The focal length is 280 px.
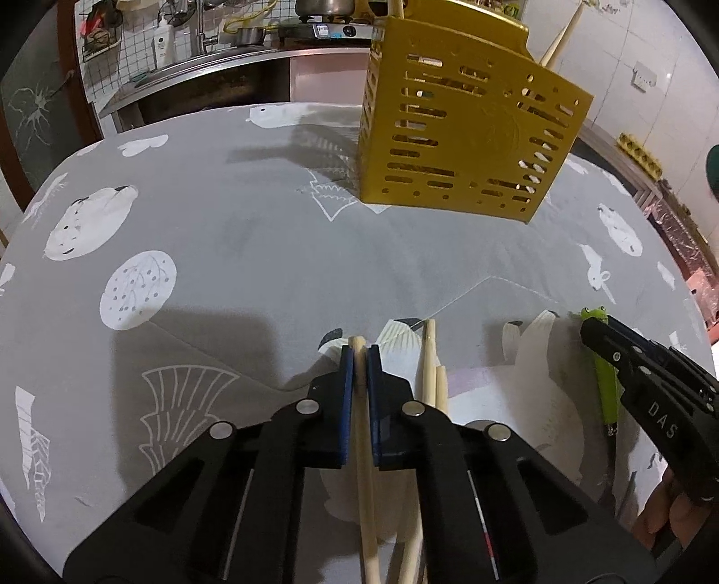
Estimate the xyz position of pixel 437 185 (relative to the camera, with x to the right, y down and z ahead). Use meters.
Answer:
(0.055, -0.071, 0.181)

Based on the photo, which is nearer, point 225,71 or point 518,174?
point 518,174

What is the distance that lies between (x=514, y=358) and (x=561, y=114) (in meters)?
0.165

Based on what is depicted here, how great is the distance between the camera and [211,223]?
0.533 ft

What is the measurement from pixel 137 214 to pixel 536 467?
0.267m

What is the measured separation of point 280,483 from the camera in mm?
47

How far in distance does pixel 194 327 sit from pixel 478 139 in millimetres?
200

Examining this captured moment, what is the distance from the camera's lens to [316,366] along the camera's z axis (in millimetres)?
123

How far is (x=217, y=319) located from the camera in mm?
128

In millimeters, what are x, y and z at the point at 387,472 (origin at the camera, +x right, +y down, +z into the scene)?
(12, 79, 98)

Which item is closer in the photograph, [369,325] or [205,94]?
[369,325]

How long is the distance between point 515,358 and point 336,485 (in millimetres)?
113

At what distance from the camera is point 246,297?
0.451 feet

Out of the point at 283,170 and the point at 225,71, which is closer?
the point at 283,170

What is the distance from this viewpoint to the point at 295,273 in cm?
15.0

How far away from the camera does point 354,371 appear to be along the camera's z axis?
4.53 inches

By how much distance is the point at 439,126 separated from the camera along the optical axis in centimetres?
14.3

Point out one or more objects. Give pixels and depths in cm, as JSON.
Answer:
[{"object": "grey tablecloth", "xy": [252, 252], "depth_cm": 15.4}]
